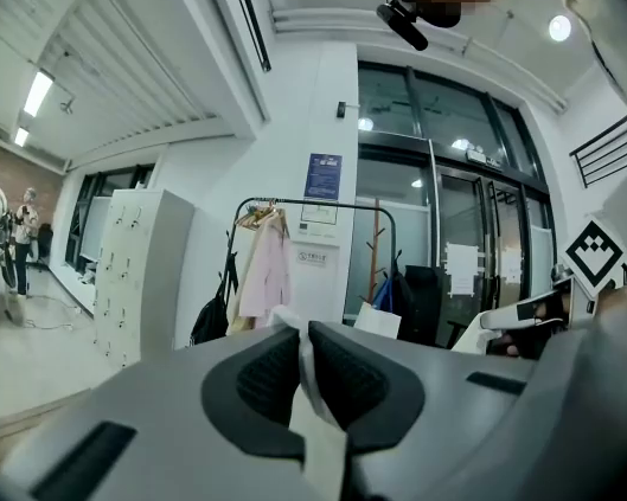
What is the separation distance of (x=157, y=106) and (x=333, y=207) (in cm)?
236.8

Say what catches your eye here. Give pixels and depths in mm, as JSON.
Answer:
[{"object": "pink garment", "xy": [264, 271], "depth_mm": 874}]

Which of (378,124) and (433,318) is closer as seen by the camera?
(433,318)

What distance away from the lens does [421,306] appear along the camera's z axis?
1519mm

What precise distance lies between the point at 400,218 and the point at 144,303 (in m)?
2.571

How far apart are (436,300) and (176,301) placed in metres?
2.526

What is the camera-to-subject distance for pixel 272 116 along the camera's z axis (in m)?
1.639

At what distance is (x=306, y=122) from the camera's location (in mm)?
1613

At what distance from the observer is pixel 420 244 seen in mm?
1814

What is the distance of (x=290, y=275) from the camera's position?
4.945ft

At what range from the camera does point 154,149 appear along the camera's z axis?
1765mm

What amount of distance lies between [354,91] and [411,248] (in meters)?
1.919

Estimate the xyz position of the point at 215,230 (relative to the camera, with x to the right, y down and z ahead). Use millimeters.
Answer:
(-933, -181, 1560)

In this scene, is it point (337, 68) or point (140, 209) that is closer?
point (140, 209)

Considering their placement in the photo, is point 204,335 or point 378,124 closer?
point 204,335

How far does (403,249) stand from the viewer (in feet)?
5.973

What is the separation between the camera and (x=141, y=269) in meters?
1.103

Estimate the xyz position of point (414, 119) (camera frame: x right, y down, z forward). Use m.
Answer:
(1.491, -1.866, 2.028)
